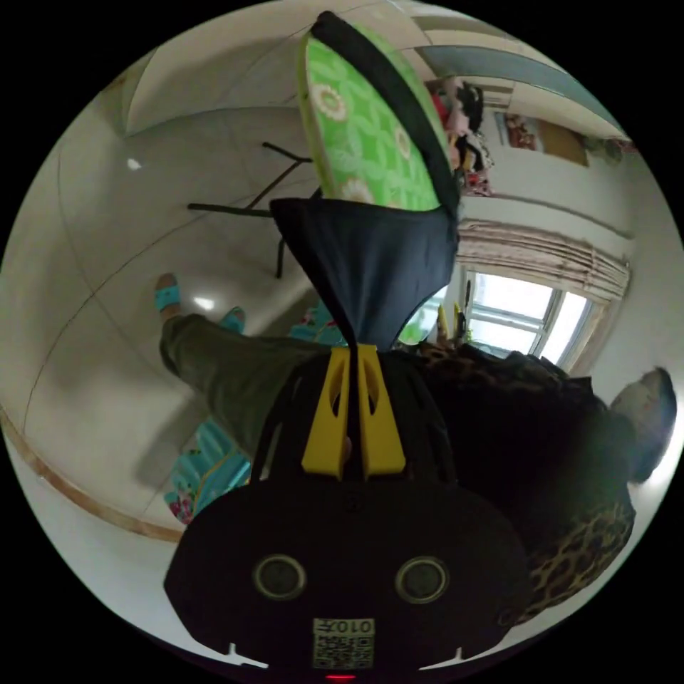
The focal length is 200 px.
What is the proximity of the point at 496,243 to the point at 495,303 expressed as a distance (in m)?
1.633

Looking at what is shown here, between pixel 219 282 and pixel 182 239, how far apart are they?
1.014 ft

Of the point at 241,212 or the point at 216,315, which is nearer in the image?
the point at 241,212

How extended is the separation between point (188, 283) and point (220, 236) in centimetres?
30.3

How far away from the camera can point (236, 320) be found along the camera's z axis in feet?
3.178

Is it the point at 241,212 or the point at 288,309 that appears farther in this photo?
the point at 288,309

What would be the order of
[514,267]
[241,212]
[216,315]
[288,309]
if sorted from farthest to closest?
[514,267], [288,309], [216,315], [241,212]

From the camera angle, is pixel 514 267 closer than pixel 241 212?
No

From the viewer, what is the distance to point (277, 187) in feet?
3.304

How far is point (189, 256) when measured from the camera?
0.736m

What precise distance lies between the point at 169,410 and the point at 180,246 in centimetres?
81.6

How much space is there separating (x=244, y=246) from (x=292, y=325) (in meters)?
0.619

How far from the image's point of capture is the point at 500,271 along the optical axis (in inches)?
92.38

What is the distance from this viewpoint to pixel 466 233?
2.138 m

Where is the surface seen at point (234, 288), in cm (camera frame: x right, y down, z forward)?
(-61.2, -33.7, 98.9)

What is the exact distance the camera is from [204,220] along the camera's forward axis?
0.740m

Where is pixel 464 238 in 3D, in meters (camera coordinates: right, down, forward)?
(1.609, -1.494, 2.164)

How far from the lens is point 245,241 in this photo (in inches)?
38.08

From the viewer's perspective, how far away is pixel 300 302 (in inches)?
54.68

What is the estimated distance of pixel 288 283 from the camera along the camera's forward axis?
4.198 feet

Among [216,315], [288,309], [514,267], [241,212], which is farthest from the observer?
[514,267]

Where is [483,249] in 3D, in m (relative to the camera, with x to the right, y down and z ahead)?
(1.913, -1.374, 2.160)

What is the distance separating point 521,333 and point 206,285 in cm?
495.3
